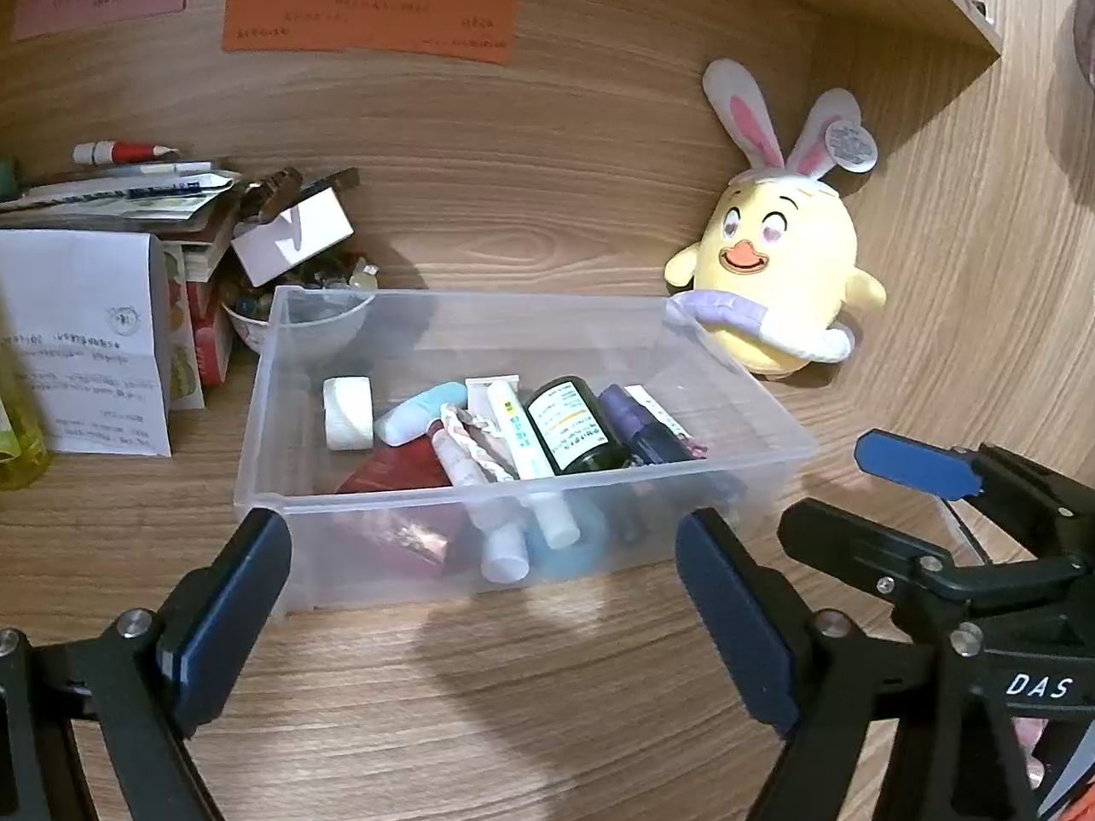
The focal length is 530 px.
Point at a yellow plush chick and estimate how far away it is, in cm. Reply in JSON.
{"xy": [775, 274], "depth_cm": 35.7}
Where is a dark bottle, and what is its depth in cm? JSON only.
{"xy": [575, 427], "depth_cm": 26.0}
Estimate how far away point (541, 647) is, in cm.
20.3
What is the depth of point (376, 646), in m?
0.194
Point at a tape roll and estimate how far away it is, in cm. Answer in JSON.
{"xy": [349, 413], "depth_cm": 26.3}
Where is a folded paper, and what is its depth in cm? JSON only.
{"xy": [84, 342], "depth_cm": 21.5}
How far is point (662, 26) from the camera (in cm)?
34.9
